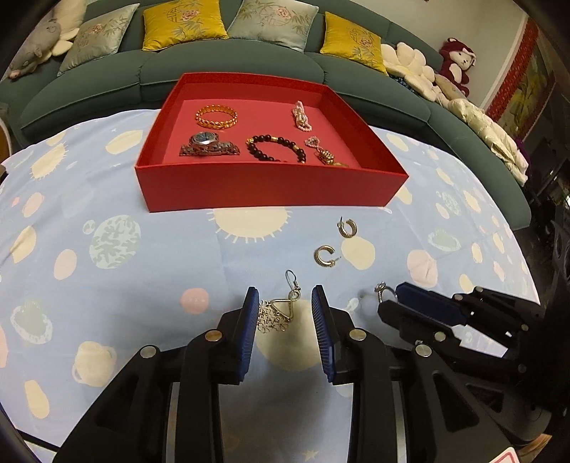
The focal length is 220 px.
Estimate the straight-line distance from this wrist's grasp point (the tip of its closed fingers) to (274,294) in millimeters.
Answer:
20

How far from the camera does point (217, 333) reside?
0.079 metres

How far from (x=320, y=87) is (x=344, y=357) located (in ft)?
1.263

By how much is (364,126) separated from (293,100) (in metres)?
0.148

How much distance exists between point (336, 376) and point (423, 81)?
1.796 meters

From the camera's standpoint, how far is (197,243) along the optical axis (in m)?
0.155

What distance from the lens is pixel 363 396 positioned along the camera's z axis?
0.049 meters

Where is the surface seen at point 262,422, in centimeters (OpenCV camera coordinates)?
(-1.5, 11.0, 9.9)

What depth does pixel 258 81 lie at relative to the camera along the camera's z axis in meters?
0.280

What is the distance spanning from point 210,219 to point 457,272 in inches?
10.95

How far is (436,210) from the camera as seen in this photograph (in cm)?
26.5

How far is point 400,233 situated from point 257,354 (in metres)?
0.185

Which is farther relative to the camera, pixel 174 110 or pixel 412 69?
pixel 412 69

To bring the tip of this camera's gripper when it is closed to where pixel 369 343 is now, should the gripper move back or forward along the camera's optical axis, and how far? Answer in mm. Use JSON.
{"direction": "back", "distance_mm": 60}

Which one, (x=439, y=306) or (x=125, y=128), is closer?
(x=439, y=306)

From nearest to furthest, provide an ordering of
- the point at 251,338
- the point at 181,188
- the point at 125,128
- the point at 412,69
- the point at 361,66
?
the point at 251,338
the point at 181,188
the point at 125,128
the point at 361,66
the point at 412,69

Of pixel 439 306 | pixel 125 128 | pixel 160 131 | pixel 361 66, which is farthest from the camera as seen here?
pixel 361 66

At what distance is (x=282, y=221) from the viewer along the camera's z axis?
0.184 m

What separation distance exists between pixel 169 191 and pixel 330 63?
100.0 centimetres

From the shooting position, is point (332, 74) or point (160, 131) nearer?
point (160, 131)

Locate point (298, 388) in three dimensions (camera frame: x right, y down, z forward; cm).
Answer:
(0.8, 9.3, 11.6)

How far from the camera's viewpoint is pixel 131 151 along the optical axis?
192 mm

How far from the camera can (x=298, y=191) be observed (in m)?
0.180

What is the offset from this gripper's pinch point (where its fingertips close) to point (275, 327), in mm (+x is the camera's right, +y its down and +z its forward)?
(-7, 23, 5)

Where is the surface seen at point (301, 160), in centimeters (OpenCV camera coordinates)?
(1.6, -8.7, 23.4)

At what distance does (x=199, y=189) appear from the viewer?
0.152m

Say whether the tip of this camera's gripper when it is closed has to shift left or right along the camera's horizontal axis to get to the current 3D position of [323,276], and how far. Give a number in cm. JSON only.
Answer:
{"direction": "right", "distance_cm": 2.8}
